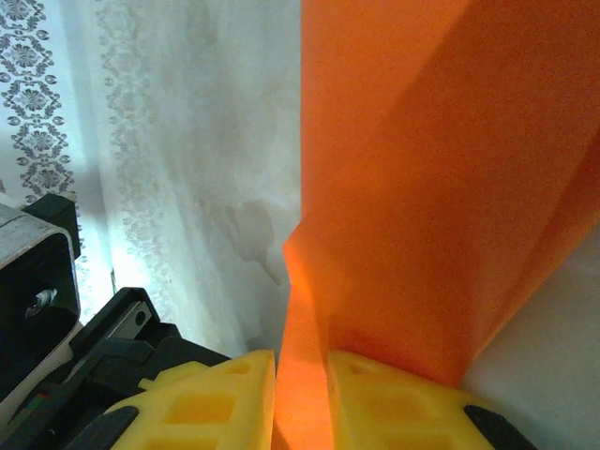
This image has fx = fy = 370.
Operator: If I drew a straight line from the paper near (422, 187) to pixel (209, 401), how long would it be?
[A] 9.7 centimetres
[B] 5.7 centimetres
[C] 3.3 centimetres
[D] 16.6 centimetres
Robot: B
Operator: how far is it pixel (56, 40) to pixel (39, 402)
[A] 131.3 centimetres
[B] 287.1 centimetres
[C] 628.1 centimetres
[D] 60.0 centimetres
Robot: D
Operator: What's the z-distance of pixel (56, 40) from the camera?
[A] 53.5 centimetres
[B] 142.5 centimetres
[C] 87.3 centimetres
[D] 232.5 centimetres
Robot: A
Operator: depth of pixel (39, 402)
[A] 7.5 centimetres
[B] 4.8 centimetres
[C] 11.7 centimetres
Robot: C
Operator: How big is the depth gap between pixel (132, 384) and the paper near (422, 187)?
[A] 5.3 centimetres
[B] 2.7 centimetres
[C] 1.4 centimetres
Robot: A
